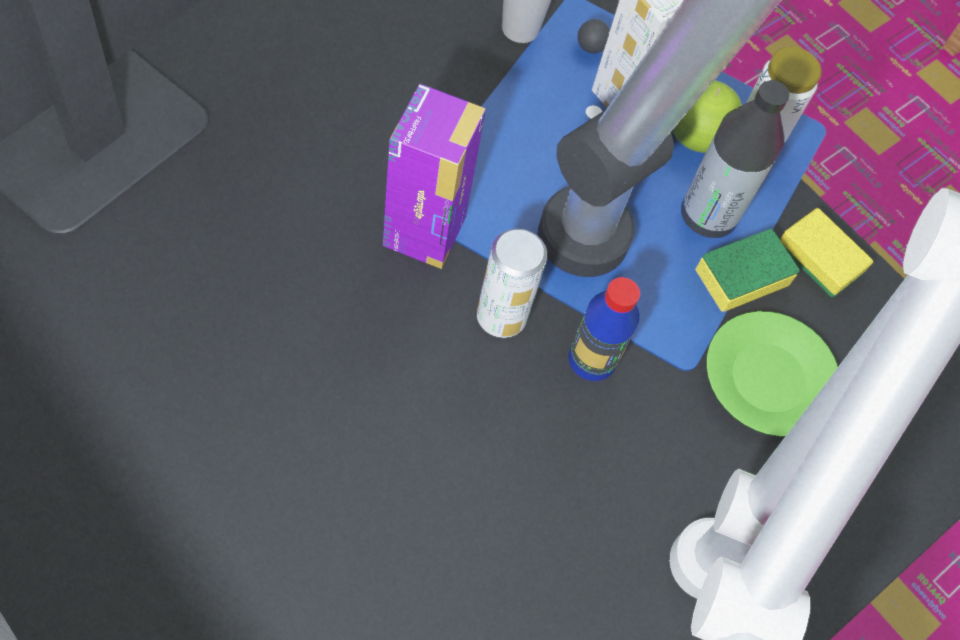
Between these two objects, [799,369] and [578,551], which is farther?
[799,369]

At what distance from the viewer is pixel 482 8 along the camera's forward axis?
135.7 centimetres

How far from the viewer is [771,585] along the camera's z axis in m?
0.709

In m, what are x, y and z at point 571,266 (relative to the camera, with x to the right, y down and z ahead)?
(0.096, -0.056, 1.175)

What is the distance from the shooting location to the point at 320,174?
1.220m

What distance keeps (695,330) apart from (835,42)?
5.293 ft

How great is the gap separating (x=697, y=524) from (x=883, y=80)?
69.82 inches

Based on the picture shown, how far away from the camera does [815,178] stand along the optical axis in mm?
2352

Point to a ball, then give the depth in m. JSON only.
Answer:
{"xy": [593, 36], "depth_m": 1.306}

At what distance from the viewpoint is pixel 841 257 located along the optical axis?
1.213 m

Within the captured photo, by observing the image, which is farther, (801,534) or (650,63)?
(650,63)

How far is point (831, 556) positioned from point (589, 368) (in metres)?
0.295

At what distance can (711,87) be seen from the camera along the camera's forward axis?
1.238 metres

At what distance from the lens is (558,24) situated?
1.355 meters

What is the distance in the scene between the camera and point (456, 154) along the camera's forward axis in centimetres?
101.7

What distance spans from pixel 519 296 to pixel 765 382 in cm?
28.6

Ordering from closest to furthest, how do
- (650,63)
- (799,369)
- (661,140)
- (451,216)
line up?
(650,63) < (661,140) < (451,216) < (799,369)

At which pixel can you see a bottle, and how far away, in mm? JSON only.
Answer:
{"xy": [736, 163], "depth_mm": 1117}

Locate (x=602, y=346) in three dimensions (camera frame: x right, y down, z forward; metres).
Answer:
(0.118, 0.025, 1.072)
